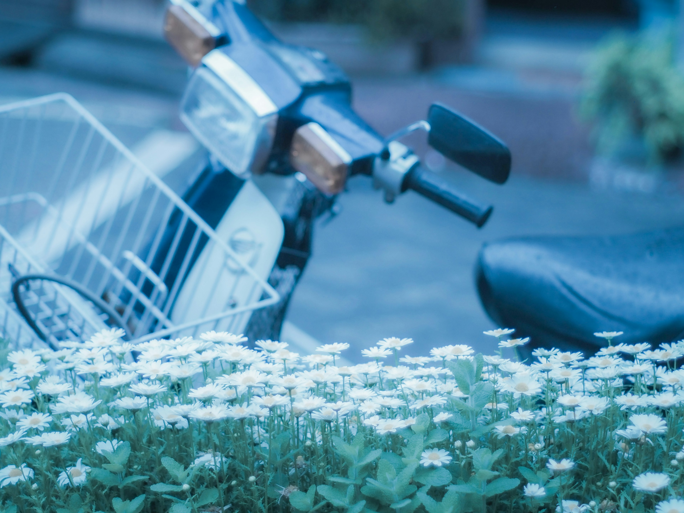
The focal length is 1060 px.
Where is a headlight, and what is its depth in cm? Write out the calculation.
Location: (230, 114)
Edges: (202, 59), (258, 171)
Size in pixels = √((258 - 202)² + (171 - 59)²) = 125 px
True size ≈ 16.4 cm
Distance = focal length × true size / size in pixels = 1060 × 16.4 / 125 = 139.1 cm
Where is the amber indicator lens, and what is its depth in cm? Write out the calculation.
Location: (319, 158)
Edges: (299, 127), (341, 191)
Size in pixels = √((341 - 299)² + (191 - 127)²) = 77 px
True size ≈ 9.7 cm
Distance = focal length × true size / size in pixels = 1060 × 9.7 / 77 = 133.5 cm
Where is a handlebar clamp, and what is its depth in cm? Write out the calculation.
Location: (393, 169)
Edges: (384, 200), (402, 144)
Size in pixels = √((402 - 384)² + (200 - 144)²) = 59 px
True size ≈ 7.6 cm
Distance = focal length × true size / size in pixels = 1060 × 7.6 / 59 = 136.5 cm
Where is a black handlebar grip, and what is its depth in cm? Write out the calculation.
Location: (446, 195)
Edges: (406, 173), (488, 218)
Size in pixels = √((488 - 406)² + (218 - 173)²) = 94 px
True size ≈ 12.1 cm
Distance = focal length × true size / size in pixels = 1060 × 12.1 / 94 = 136.4 cm
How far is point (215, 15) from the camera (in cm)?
147.3
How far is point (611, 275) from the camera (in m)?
1.32
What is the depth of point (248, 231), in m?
1.50
